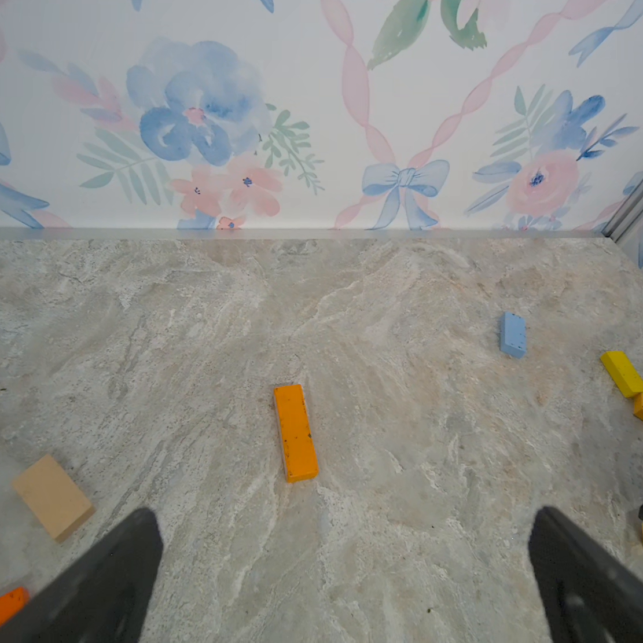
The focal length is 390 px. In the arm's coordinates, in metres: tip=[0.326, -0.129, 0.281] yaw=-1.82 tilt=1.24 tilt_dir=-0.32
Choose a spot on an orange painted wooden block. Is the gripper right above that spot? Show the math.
Orange painted wooden block: pixel (300, 458)
Spot straight below the gripper: (271, 638)
Error right in the image ≈ 0.008 m
Error up in the image ≈ 0.118 m
Image right, in the arm's axes = (cos(yaw), sin(yaw)) = (cos(-1.82), sin(-1.82)) = (-0.247, -0.969)
Image up, in the arm's axes = (-sin(yaw), cos(yaw)) = (0.969, -0.247)
Move = error right × image right + error up × image up = 0.008 × (-0.247, -0.969) + 0.118 × (0.969, -0.247) = (0.112, -0.037) m
New position = tip + move = (0.326, -0.129) + (0.112, -0.037) = (0.438, -0.166) m
Distance to move = √(0.112² + (-0.037)²) = 0.118 m
Lined up (within 0.02 m)? 0.118 ≥ 0.02, so no
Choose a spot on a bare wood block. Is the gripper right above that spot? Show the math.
Bare wood block: pixel (45, 487)
Spot straight below the gripper: (271, 638)
Error right in the image ≈ -0.187 m
Error up in the image ≈ 0.080 m
Image right, in the arm's axes = (cos(yaw), sin(yaw)) = (cos(-1.82), sin(-1.82)) = (-0.247, -0.969)
Image up, in the arm's axes = (-sin(yaw), cos(yaw)) = (0.969, -0.247)
Move = error right × image right + error up × image up = -0.187 × (-0.247, -0.969) + 0.080 × (0.969, -0.247) = (0.124, 0.161) m
New position = tip + move = (0.326, -0.129) + (0.124, 0.161) = (0.450, 0.032) m
Distance to move = √(0.124² + 0.161²) = 0.203 m
Lined up (within 0.02 m)? 0.203 ≥ 0.02, so no
